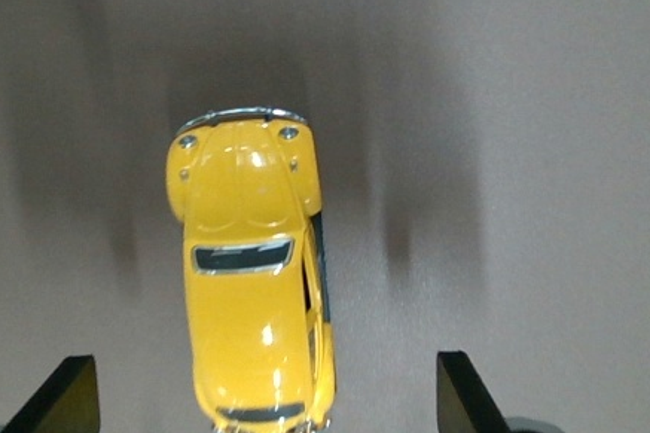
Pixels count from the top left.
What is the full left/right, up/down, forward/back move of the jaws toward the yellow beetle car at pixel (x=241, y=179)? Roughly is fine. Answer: Should be 1 centimeter to the left, 5 centimeters up and 1 centimeter back.
